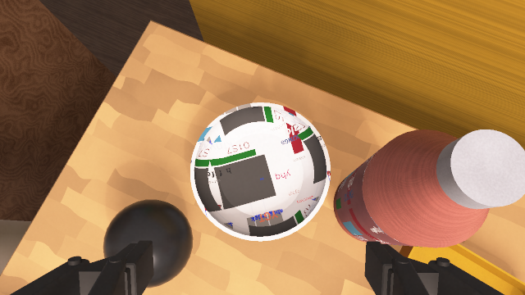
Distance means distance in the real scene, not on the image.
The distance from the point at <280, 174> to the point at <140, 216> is 0.12 metres.
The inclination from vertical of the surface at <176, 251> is 34°.
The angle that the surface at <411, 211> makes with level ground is 63°.
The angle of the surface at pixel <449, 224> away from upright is 27°.
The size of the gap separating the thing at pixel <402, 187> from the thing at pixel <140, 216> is 0.12 metres.
